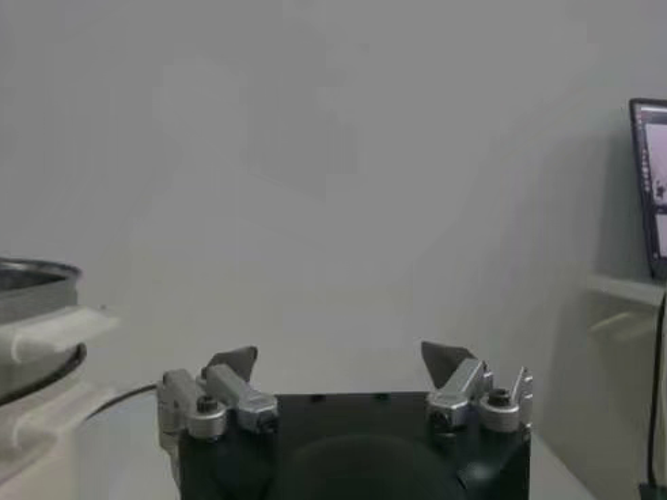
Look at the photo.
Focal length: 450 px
Q1. From where this photo was taken, how far away is the point at 390,182?
A1. 0.648 m.

Q2. Tell me the distance from the viewpoint to the point at 390,121.
A2. 0.641 m.

Q3. How far away from the viewer does the point at 607,391 sit?
A3. 0.666 m.

Q4. Less than 0.4 m between the lens and the point at 419,68?
A4. No.

Q5. Where along the depth axis is the point at 220,38, counting from the camera?
A5. 0.627 m.

Q6. distance from camera to the point at 592,366?
A6. 0.666 m.

Q7. Work out how far the point at 419,68 is from the point at 177,144.
A7. 0.361 m.

Q8. Where along the depth axis is the point at 177,144, counting from the camera?
A8. 0.642 m.

